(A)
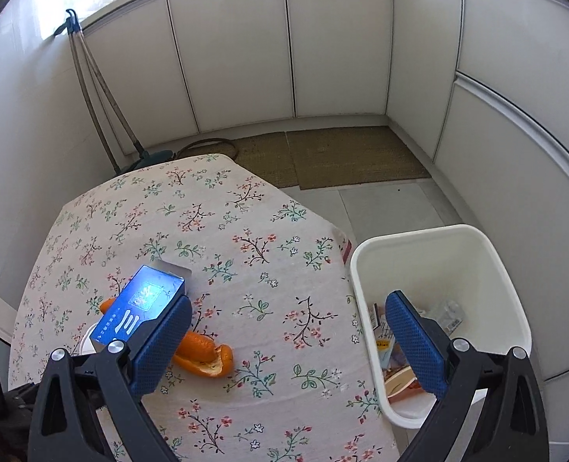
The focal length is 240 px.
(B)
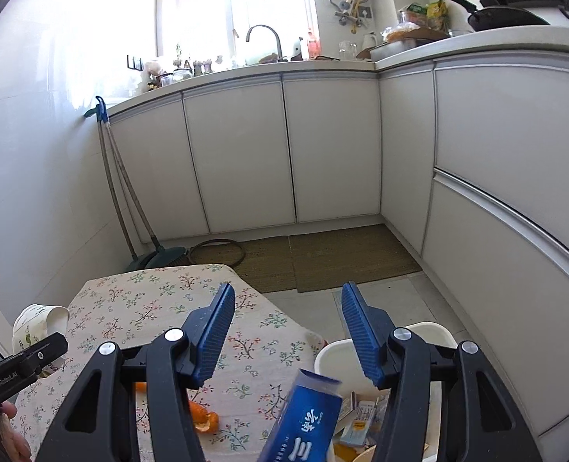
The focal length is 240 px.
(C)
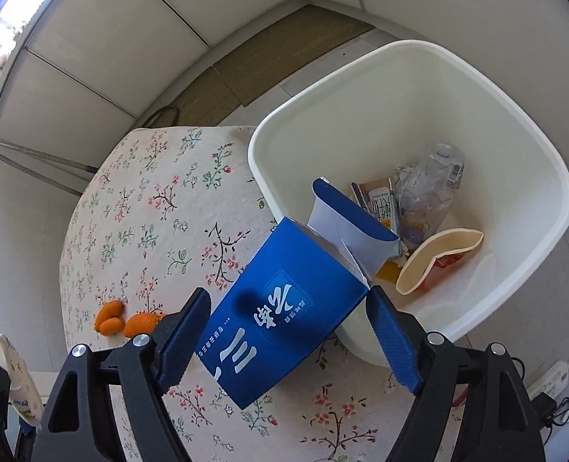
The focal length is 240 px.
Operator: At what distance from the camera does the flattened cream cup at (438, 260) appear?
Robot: The distance between the lens and the flattened cream cup at (438, 260) is 28.7 cm.
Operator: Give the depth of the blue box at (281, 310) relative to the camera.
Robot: The blue box at (281, 310) has a depth from the camera of 10.9 cm.
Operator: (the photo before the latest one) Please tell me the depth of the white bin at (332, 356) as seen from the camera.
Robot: The range from the camera to the white bin at (332, 356) is 32.1 cm.
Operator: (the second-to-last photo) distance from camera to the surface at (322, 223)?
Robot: The depth of the surface at (322, 223) is 111.4 cm.
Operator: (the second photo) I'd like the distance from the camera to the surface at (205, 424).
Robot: Measured from the camera, the surface at (205, 424) is 21.9 cm away.
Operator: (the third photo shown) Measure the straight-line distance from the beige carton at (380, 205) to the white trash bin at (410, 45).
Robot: A straight line from the beige carton at (380, 205) to the white trash bin at (410, 45) would be 23.1 cm long.
